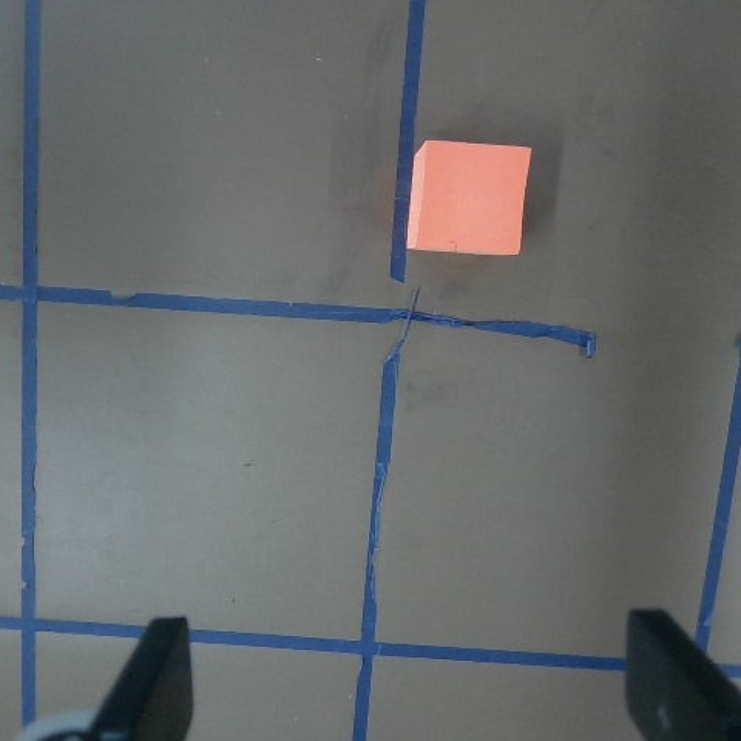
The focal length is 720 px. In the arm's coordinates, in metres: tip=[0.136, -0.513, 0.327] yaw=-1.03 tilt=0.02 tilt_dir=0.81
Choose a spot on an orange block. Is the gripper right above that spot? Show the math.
Orange block: at (468, 186)
Going straight down, the gripper lands at: (374, 416)
Offset right in the picture ≈ 0.055 m
Offset up in the picture ≈ 0.142 m
Picture right, in the arm's axes = (cos(yaw), sin(yaw)) = (cos(-1.03), sin(-1.03)) = (0.515, -0.857)
Picture up, in the arm's axes = (-sin(yaw), cos(yaw)) = (0.857, 0.515)
Move = offset right * picture right + offset up * picture up = 0.055 * (0.515, -0.857) + 0.142 * (0.857, 0.515) = (0.150, 0.026) m
New position = tip + move = (0.136, -0.513) + (0.150, 0.026) = (0.286, -0.487) m
Length of the move = sqrt(0.150^2 + 0.026^2) = 0.152 m
Lined up (within 0.02 m)? 0.152 >= 0.02, so no
